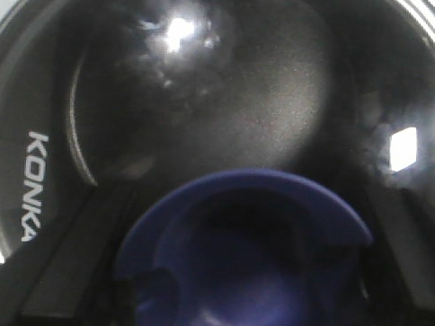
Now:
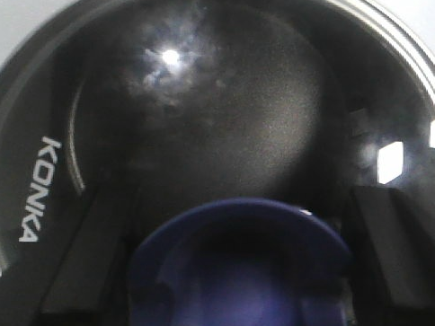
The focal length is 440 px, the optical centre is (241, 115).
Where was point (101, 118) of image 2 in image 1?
[102, 81]
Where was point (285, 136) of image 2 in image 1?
[300, 107]
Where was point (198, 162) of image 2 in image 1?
[206, 133]
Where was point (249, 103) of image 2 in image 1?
[263, 70]
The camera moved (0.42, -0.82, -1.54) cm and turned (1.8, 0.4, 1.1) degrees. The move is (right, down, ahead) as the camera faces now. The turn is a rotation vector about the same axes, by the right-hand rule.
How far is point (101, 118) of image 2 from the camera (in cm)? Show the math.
In image 1: (102, 81)
Lens distortion: small
With the camera's turn undone = (102, 81) rotated by (-1.8, -0.4, -1.1) degrees = (98, 98)
Parallax in y = 98 - 118 = -20 px
Pixels from centre = 98 - 115 = -17 px
Depth = (focal length × move down - pixels from centre × move ahead) / parallax = (440 × (-0.82) - (-17) × (-1.54)) / (-20) = (-360.8 - 26.18) / (-20) = -386.98 / (-20) = 19.3 cm
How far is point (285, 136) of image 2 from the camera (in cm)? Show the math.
In image 1: (300, 107)
Lens distortion: small
With the camera's turn undone = (300, 107) rotated by (-1.8, -0.4, -1.1) degrees = (297, 120)
Parallax in y = 120 - 136 = -16 px
Pixels from centre = 120 - 115 = 5 px
Depth = (focal length × move down - pixels from centre × move ahead) / parallax = (440 × (-0.82) - 5 × (-1.54)) / (-16) = (-360.8 - (-7.7)) / (-16) = -353.1 / (-16) = 22.1 cm
